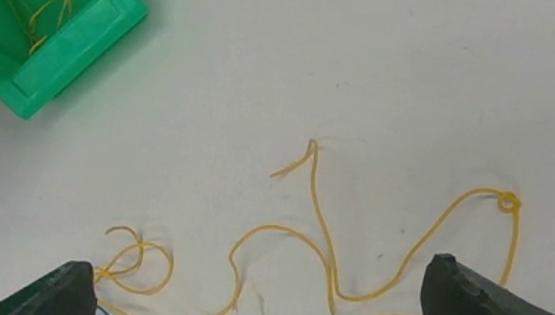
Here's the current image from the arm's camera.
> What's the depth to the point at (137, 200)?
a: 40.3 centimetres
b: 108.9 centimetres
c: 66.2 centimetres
a
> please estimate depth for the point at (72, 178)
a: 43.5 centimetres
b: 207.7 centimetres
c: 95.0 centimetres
a
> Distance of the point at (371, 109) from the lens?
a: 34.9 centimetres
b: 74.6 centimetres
a
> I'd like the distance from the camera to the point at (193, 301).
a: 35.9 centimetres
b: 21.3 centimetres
a
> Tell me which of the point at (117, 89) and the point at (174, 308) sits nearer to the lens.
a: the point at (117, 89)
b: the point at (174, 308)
b
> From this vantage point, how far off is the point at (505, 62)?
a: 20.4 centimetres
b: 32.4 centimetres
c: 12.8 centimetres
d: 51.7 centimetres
b
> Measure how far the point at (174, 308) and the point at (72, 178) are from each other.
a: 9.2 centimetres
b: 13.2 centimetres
b
